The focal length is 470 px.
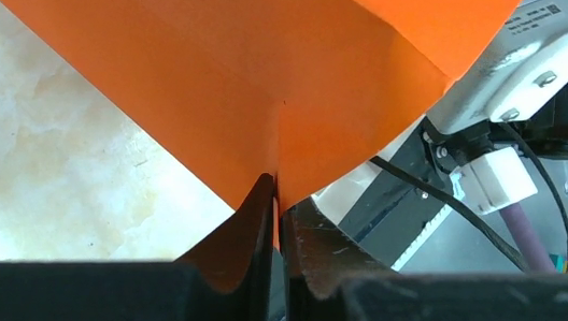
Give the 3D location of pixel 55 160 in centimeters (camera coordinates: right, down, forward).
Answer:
(-13.7, 0.0, 27.6)

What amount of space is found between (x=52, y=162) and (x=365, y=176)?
287 millimetres

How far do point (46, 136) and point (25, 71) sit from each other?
0.131ft

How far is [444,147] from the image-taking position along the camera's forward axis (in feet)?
1.74

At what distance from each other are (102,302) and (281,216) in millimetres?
83

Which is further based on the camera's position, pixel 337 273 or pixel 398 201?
pixel 398 201

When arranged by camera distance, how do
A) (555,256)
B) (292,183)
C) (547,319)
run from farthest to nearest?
(555,256)
(292,183)
(547,319)

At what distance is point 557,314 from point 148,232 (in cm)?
31.1

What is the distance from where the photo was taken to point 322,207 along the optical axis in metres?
0.42

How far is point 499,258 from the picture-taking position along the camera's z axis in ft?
2.16

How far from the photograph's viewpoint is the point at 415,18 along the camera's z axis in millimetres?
84

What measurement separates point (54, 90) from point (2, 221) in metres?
0.08

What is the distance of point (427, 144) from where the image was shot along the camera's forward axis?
52.7cm

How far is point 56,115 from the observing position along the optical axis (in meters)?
0.27

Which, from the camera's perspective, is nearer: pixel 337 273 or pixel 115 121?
pixel 337 273

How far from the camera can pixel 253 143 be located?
12.9 centimetres

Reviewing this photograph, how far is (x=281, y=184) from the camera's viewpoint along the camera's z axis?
127 millimetres

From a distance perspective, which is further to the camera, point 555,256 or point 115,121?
point 555,256

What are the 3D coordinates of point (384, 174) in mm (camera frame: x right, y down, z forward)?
(103, 14, 480)

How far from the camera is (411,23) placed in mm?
84

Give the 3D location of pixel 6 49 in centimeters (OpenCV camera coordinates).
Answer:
(-15.6, -6.2, 25.3)

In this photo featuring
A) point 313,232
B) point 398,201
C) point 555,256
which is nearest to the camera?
point 313,232

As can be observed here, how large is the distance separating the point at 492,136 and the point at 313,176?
1.465 ft
